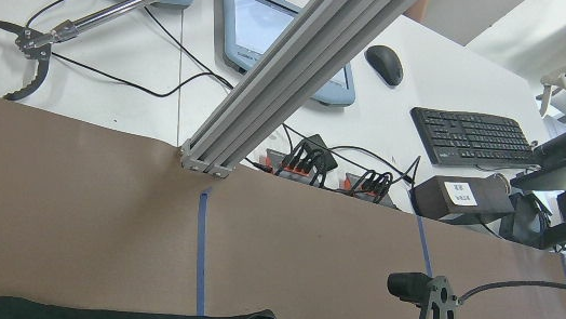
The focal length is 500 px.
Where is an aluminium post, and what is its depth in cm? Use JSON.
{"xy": [315, 50], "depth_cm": 45.8}
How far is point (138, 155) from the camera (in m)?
0.61
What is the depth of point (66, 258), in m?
0.51
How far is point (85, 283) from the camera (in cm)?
51.2
